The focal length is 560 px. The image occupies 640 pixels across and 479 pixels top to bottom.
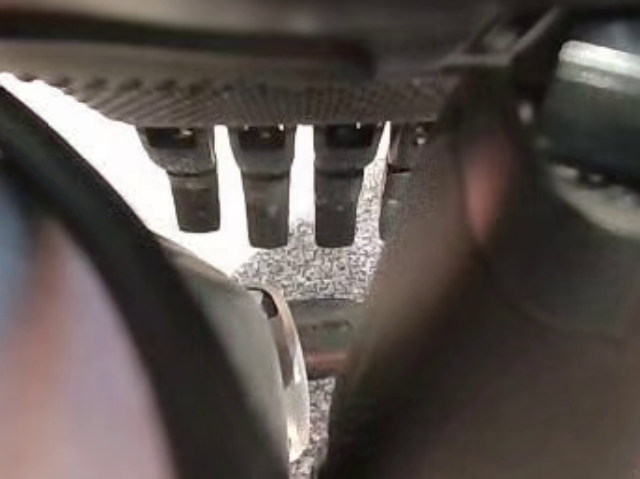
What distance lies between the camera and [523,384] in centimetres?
6.6

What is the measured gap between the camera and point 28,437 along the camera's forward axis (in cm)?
6.3

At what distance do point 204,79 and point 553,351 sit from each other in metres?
0.052

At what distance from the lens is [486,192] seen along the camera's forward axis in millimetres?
62

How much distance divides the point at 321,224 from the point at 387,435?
103 millimetres

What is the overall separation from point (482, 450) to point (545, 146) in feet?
0.122

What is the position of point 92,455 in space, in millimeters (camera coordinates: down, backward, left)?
(26, -66, 27)

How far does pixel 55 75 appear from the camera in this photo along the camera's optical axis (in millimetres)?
76

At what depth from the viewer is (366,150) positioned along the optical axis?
125mm

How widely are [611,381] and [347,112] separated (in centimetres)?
4.7

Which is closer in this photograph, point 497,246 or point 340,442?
point 497,246

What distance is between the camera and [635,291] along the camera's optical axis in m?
0.058

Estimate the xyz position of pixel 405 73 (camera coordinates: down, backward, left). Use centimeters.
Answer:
(-1.9, -6.8, -1.0)

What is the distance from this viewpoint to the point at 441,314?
0.068 m

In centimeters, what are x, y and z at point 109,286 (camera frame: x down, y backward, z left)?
(0.7, -8.2, 3.1)

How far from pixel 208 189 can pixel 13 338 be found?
84 mm

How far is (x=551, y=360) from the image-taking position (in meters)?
0.063

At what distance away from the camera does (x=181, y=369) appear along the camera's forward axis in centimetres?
8.1

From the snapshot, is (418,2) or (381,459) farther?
(381,459)

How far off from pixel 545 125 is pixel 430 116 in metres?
0.023
